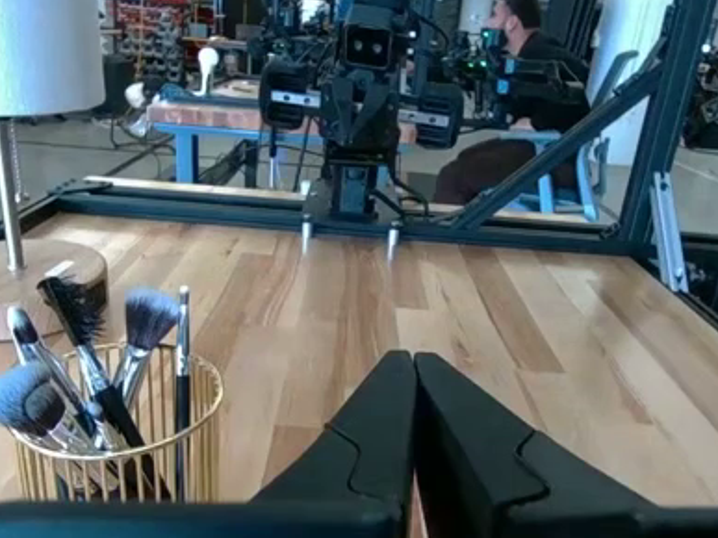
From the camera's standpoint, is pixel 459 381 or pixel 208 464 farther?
pixel 208 464

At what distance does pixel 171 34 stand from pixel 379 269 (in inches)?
123.75

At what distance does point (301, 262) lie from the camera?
2.109ft

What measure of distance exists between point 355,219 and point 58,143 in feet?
10.13

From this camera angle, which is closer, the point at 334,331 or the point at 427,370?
the point at 427,370

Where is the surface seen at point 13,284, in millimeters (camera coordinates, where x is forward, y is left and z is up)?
(474, 272, -13)

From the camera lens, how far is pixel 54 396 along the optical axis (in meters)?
0.20

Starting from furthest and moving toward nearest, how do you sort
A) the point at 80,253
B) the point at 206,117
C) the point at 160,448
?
1. the point at 206,117
2. the point at 80,253
3. the point at 160,448

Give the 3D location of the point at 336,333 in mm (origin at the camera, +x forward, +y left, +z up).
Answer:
(506, 18, -54)

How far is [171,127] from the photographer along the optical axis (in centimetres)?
184.5

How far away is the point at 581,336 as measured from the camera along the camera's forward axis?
531 millimetres

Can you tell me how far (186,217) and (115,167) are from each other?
8.160 ft

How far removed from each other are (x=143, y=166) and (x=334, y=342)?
113.32 inches

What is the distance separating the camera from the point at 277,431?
14.77 inches

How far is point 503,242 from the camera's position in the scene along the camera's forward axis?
2.435 ft

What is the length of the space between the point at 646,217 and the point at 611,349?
29.0 cm

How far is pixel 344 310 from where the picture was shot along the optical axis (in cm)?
54.5

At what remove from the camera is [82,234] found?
2.233ft

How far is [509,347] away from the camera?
0.50 m

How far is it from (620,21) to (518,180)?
305.9 centimetres

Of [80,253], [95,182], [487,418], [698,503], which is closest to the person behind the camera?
[487,418]

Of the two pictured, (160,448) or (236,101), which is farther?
(236,101)

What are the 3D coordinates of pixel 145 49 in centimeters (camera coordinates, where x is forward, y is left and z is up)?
(333.6, 117.4, 121.0)
